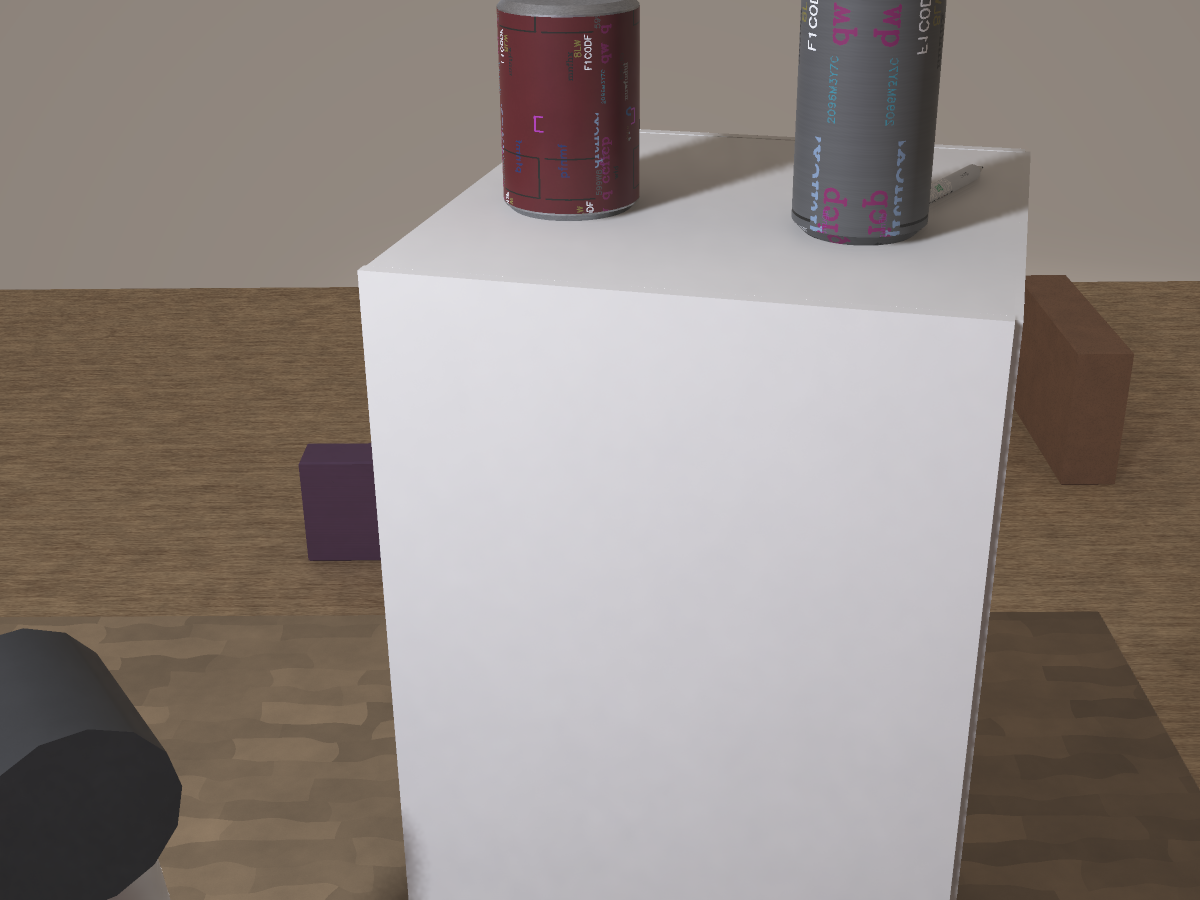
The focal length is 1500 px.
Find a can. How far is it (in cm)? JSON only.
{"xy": [570, 107], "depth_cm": 76.1}
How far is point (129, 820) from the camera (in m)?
0.712
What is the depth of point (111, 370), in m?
4.359
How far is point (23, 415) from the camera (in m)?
4.067
